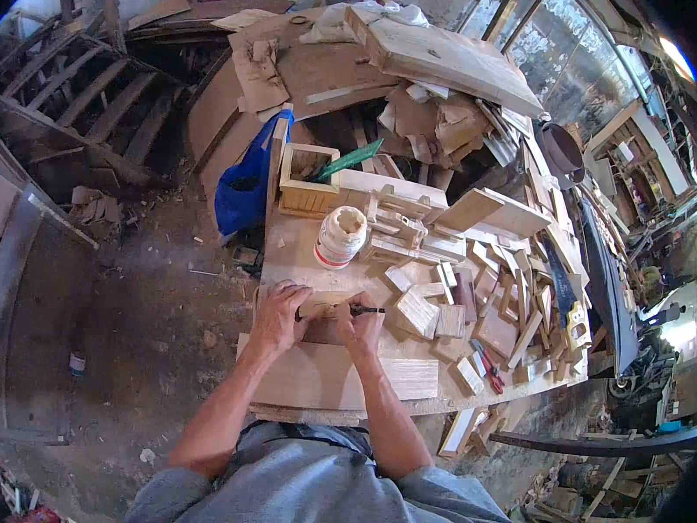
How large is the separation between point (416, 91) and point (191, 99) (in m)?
1.662

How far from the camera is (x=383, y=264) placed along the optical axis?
572mm

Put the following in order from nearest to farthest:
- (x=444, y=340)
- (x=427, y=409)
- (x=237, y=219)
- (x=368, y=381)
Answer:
(x=368, y=381) → (x=427, y=409) → (x=444, y=340) → (x=237, y=219)

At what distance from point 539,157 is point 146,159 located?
2284 mm

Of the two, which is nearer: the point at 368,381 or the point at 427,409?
the point at 368,381

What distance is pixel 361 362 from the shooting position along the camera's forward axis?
16.54 inches

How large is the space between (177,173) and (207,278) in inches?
29.44

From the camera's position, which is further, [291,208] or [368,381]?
[291,208]

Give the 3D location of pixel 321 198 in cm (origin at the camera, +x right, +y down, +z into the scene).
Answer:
(-5.2, -12.3, 51.3)

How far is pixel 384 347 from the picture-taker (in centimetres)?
51.2

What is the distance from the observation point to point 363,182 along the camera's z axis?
1.748 feet

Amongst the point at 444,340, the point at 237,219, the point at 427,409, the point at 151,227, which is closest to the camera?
the point at 427,409

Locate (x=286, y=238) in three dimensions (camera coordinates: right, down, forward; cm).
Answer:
(-12.5, -4.6, 53.1)

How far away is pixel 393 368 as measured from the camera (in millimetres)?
485

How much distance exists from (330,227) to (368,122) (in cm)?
68.4

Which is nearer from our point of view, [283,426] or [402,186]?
[283,426]

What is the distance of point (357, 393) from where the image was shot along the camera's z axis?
17.75 inches

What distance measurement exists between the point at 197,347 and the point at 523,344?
1.403m

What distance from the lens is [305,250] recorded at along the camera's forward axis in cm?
53.9

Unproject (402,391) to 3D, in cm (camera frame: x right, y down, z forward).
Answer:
(10.8, 25.2, 47.2)

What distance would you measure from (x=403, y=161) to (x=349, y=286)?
588mm

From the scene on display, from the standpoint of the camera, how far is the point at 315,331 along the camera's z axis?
0.495 metres

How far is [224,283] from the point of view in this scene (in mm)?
1342
